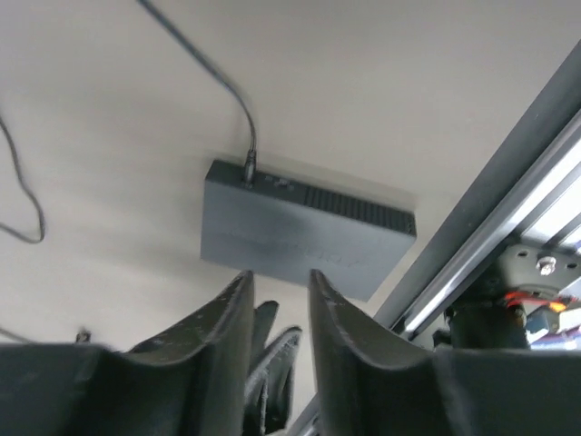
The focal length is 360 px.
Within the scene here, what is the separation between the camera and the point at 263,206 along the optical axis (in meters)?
0.262

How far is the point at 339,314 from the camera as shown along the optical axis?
0.091 meters

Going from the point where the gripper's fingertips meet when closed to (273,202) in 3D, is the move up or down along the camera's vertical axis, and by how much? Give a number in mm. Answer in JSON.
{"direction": "up", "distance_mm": 34}

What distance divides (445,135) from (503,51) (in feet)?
0.180

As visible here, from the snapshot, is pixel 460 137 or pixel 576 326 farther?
pixel 576 326

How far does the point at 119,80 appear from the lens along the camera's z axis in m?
0.228

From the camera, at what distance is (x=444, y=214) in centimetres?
27.2

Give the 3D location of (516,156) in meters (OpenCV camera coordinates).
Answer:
(0.157, -0.045, 0.245)

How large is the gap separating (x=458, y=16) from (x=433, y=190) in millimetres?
115

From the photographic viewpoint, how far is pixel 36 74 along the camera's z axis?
0.234 metres

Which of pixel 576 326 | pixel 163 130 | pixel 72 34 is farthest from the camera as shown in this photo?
pixel 576 326

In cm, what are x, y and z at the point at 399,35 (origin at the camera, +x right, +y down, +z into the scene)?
(5.8, -9.8, 18.6)

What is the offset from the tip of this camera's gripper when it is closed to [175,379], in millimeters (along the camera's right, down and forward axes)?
(-11, 0, -103)

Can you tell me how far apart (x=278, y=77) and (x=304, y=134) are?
4.2cm

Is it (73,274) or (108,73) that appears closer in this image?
(108,73)

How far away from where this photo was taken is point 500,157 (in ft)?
0.795

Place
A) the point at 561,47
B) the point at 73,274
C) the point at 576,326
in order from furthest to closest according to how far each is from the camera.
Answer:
the point at 73,274 > the point at 576,326 > the point at 561,47

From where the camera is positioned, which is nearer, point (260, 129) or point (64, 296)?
point (260, 129)

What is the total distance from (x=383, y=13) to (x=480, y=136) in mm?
100

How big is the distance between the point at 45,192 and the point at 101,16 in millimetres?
191

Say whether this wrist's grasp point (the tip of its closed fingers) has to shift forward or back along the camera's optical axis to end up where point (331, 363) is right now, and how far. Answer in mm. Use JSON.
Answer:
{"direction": "back", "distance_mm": 76}

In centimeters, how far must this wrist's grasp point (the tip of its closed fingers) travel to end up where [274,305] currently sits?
14.4

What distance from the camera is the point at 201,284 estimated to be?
399 mm

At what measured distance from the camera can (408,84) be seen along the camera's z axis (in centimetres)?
20.5

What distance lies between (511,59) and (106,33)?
9.01 inches

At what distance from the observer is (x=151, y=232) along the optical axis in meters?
0.344

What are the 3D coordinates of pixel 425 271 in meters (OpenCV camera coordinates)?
(0.128, 0.048, 0.337)
